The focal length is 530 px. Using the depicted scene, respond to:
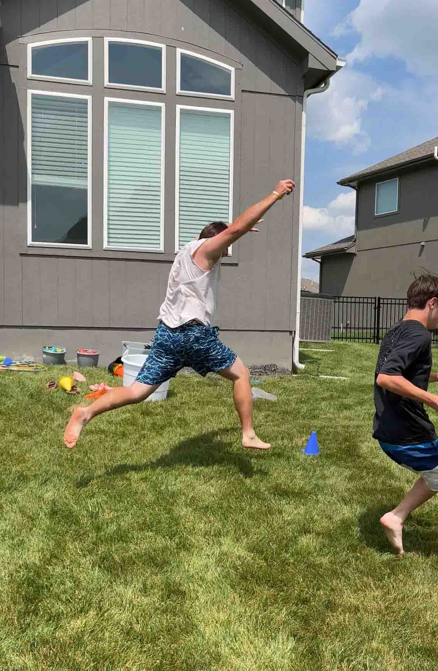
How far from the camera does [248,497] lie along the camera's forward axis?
3.70m

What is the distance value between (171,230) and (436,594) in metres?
6.95

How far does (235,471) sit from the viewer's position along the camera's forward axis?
419cm

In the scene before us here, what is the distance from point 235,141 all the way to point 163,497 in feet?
21.9

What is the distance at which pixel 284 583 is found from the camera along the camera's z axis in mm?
2695

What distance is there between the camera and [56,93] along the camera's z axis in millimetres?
8106

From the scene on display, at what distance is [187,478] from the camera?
400 cm

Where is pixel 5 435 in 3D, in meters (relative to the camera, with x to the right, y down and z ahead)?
(-1.96, 0.92, 4.85)

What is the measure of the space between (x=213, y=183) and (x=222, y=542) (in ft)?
22.4

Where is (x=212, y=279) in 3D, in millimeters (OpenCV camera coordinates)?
(-52, -432, 4044)

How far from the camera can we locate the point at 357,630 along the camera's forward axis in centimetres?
235

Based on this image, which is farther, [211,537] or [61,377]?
[61,377]

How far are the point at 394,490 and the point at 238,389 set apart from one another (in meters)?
1.40

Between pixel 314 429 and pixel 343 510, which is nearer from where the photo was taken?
pixel 343 510

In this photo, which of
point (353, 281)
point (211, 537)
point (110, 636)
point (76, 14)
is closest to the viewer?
point (110, 636)

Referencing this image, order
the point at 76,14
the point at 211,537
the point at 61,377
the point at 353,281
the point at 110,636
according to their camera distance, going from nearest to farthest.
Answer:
the point at 110,636, the point at 211,537, the point at 61,377, the point at 76,14, the point at 353,281

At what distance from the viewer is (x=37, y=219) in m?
8.24

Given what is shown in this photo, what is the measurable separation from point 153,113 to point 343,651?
319 inches

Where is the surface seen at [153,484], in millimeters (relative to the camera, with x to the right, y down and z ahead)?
(-478, 1087, 3857)

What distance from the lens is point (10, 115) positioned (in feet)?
26.2

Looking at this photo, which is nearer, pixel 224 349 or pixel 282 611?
pixel 282 611

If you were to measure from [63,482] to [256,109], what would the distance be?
7.08 meters

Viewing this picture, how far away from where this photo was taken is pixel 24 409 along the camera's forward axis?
5699 millimetres
